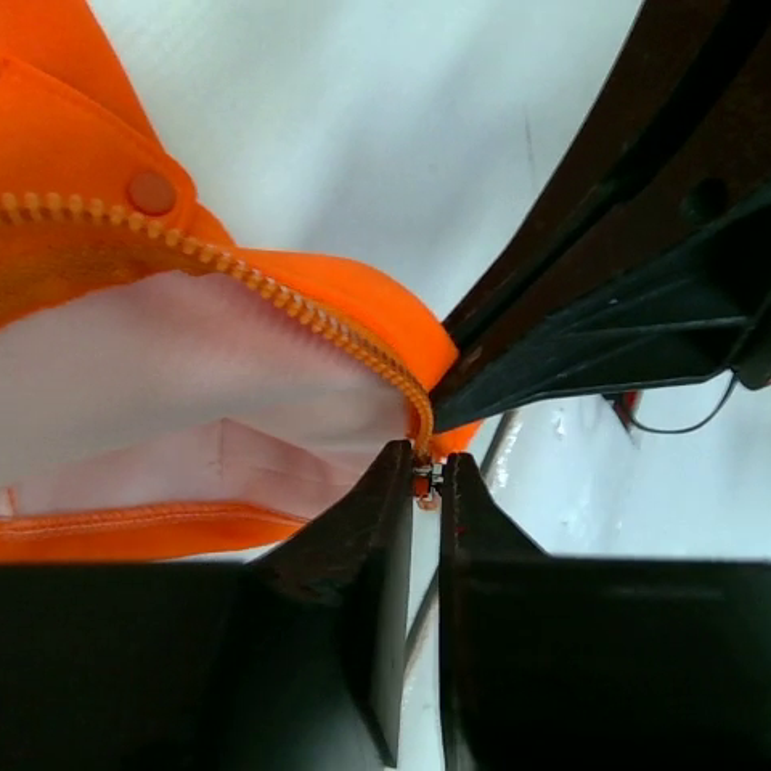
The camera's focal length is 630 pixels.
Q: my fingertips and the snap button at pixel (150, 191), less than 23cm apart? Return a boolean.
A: True
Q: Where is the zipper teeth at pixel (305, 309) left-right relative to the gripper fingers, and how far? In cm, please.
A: About 2.4cm left.
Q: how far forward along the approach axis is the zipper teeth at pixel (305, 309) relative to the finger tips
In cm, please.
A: That'd be 1.2cm.
